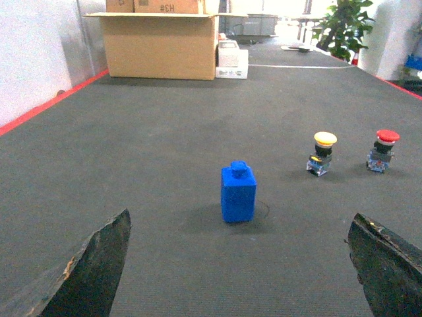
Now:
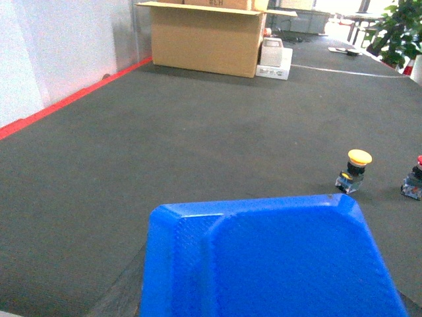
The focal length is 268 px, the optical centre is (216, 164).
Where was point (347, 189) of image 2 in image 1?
[318, 172]
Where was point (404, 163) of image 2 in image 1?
[365, 141]
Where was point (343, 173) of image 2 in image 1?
[312, 156]
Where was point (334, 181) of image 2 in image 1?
[305, 165]
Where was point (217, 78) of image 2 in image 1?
[177, 84]
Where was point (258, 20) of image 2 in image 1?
[211, 22]
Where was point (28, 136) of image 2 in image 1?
out of view
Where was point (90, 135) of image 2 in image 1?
[48, 152]
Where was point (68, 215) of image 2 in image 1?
[31, 238]
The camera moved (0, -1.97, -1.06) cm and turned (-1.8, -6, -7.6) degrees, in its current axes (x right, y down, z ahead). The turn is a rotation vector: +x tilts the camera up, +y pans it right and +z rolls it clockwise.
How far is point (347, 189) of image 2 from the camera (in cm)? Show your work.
In image 1: (318, 172)
Lens distortion: small
Corrected for the turn = (318, 172) rotated by (1.8, 6, 7.6) degrees = (350, 180)
Disparity in y = 180 − 189 = -9 px, too small to triangulate
Depth ≈ 50.3 cm
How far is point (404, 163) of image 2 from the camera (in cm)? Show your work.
In image 1: (365, 141)
Lens distortion: small
Corrected for the turn = (365, 141) rotated by (1.8, 6, 7.6) degrees = (407, 154)
Disparity in y = 154 − 163 = -9 px, too small to triangulate
Depth ≈ 62.5 cm
